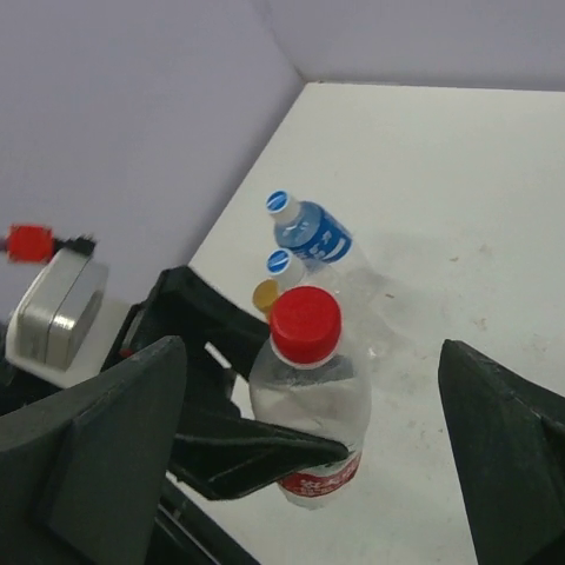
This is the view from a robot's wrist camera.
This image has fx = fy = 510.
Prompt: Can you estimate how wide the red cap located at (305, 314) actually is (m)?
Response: My estimate is 0.030 m.

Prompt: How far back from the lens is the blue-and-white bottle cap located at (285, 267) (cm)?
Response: The camera is 47.7 cm from the blue-and-white bottle cap located at (285, 267).

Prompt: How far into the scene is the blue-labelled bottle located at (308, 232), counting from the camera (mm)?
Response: About 546 mm.

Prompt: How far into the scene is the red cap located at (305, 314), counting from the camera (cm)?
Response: It's 22.3 cm away.

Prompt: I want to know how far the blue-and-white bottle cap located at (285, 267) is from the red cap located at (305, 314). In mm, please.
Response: It comes to 257 mm.

